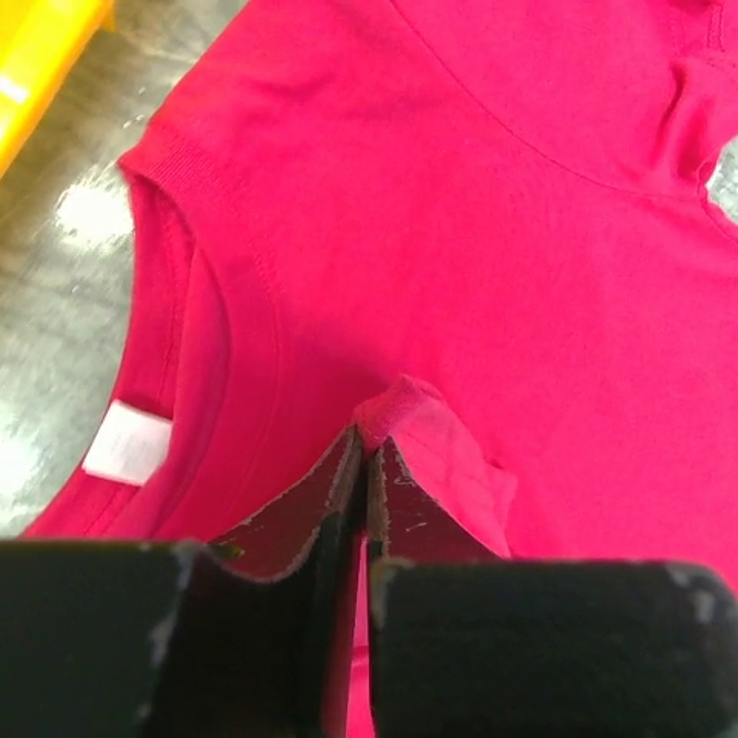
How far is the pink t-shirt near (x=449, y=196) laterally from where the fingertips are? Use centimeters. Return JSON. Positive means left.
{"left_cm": -2.9}

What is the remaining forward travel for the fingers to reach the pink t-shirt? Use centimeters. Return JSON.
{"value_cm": 13.8}

